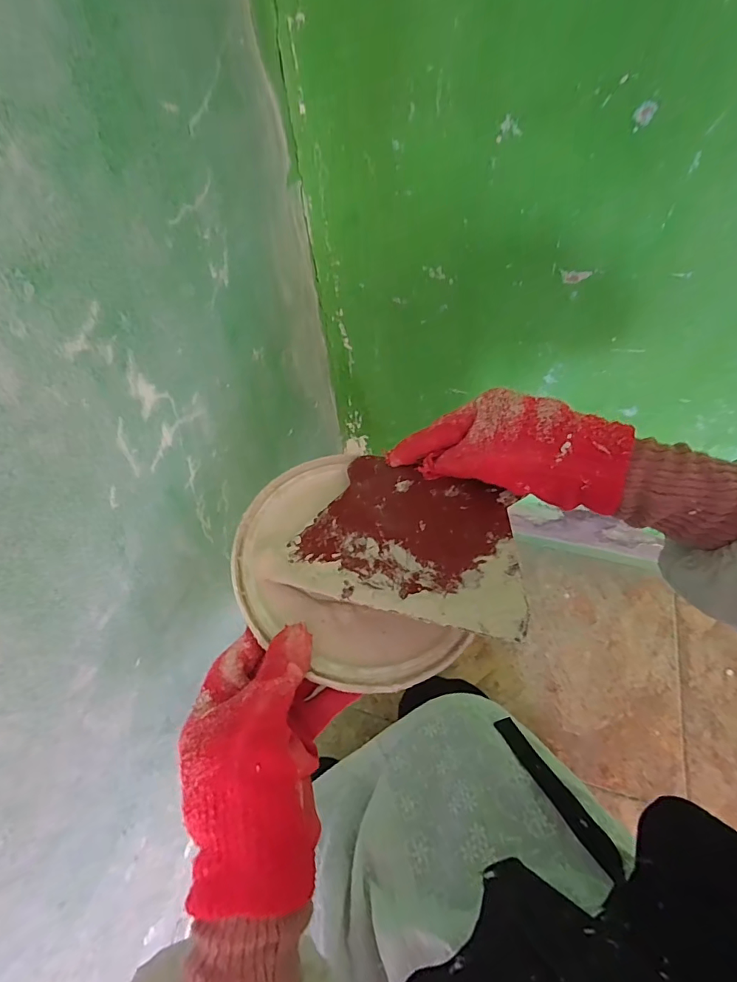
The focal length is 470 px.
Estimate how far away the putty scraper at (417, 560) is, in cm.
30.8
